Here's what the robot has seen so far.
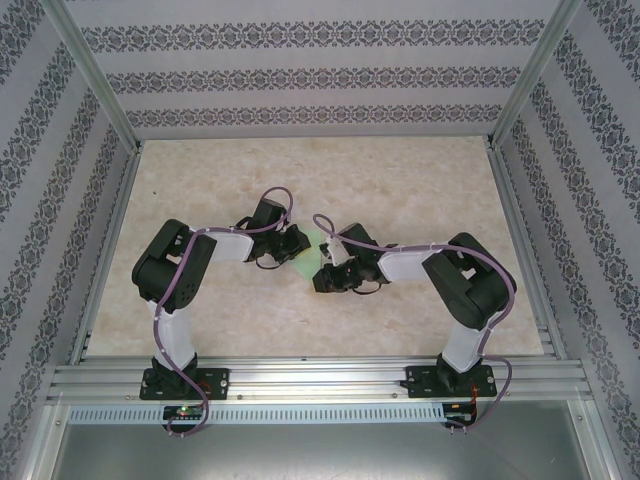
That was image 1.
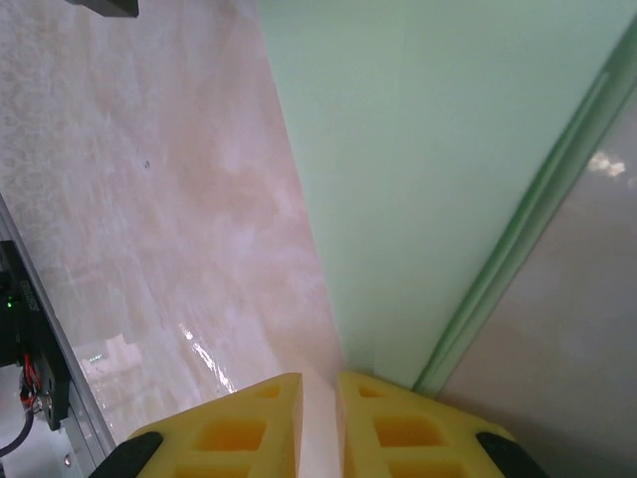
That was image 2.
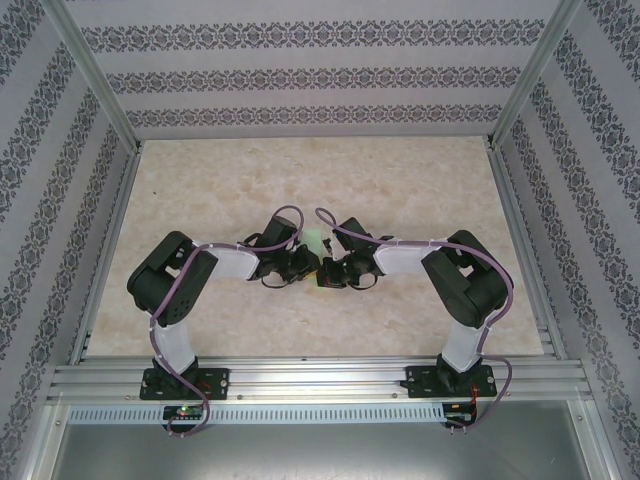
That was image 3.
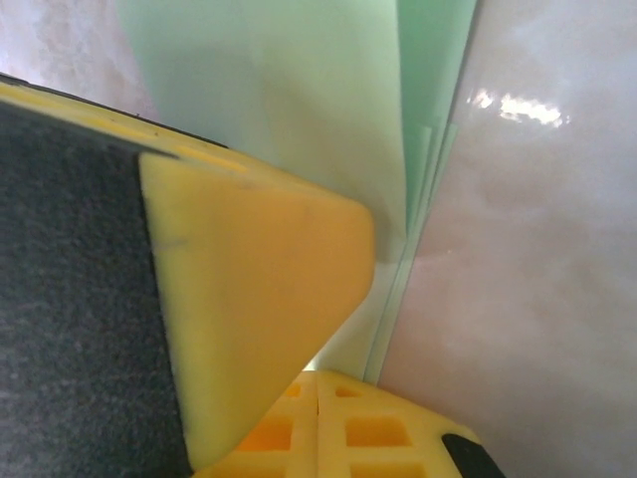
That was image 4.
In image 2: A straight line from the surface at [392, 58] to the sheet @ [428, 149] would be 2.0 cm long.
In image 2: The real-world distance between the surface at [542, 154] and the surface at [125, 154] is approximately 16.4 cm.
